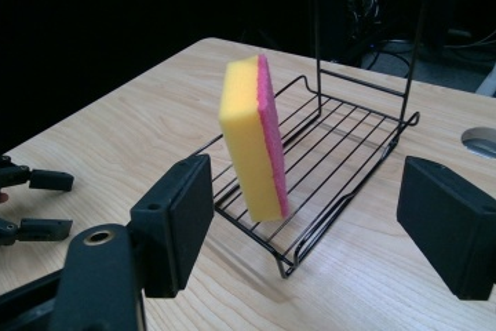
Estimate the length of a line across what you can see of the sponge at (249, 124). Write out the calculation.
Real size ≈ 12.1 cm
Opposite edges: (238, 61), (266, 220)
Size in the image = sqrt((266 - 238)^2 + (220 - 61)^2) = 161 px
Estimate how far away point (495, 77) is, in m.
1.361
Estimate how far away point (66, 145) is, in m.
0.429
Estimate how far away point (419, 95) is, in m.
0.389
